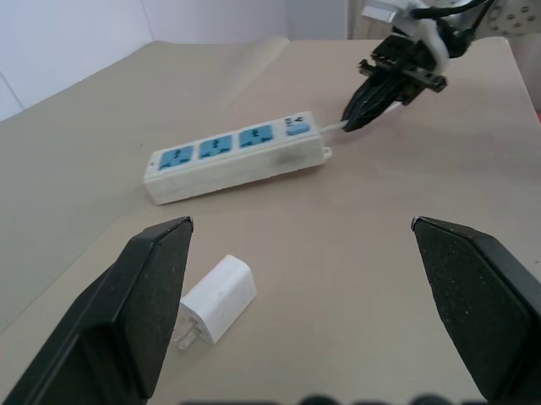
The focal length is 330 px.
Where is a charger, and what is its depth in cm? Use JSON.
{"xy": [219, 299], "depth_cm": 20.6}
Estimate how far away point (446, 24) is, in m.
0.307
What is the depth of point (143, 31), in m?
0.800
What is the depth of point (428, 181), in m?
0.311
